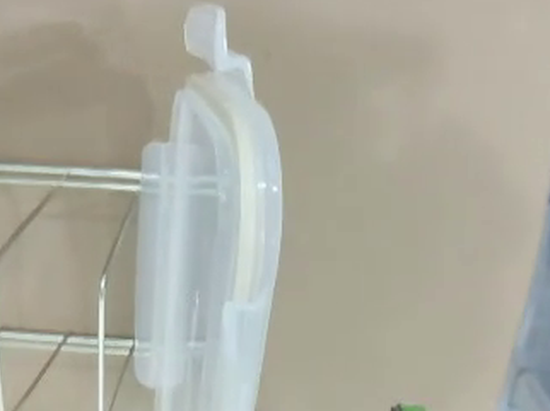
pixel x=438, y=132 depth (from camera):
28.5 cm
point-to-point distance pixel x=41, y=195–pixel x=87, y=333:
7.7 cm
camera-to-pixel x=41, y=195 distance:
28.6 cm
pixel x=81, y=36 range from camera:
26.7 cm
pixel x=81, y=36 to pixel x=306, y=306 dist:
16.9 cm
